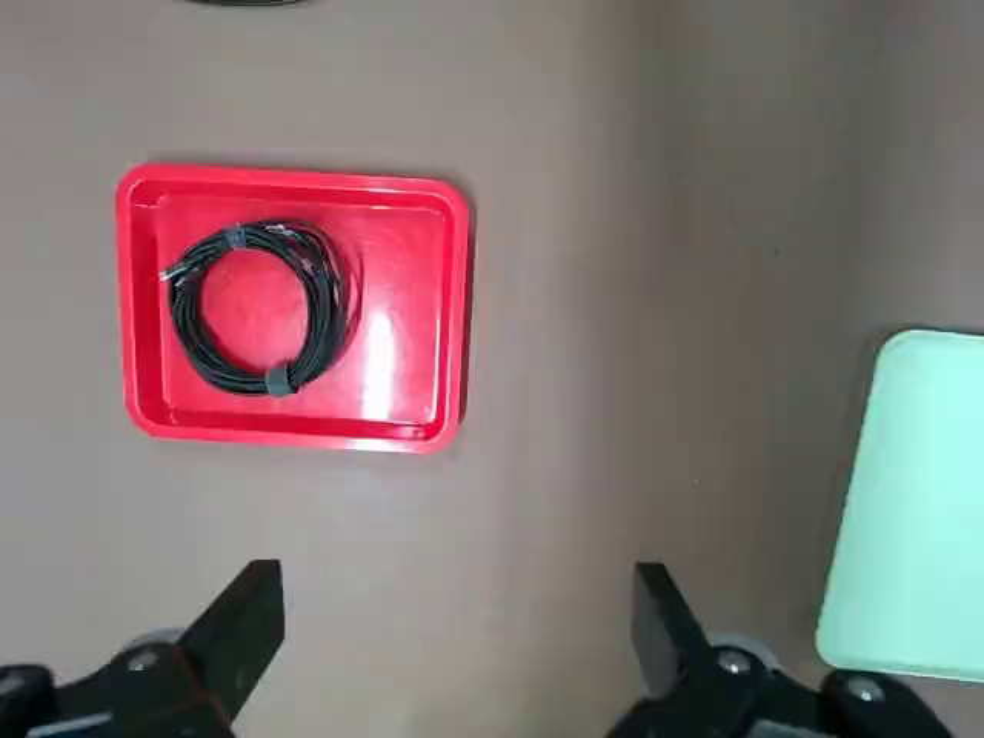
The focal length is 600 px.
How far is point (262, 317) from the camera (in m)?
0.609
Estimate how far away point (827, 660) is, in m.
0.663
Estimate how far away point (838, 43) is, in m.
0.557
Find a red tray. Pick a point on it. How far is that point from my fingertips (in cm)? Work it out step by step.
Where the fingertips would meet: at (463, 571), depth ≈ 15.6 cm
Red tray: at (414, 309), depth ≈ 60.6 cm
Forward = object depth − fingertip depth = 60.6 − 15.6 = 45.0 cm
Right of the fingertips ≈ -7.3 cm
Down from the fingertips ≈ -11.9 cm
Straight-line distance = √(forward² + right² + down²) = √(45.0² + (-7.3)² + (-11.9)²) = 47.1 cm
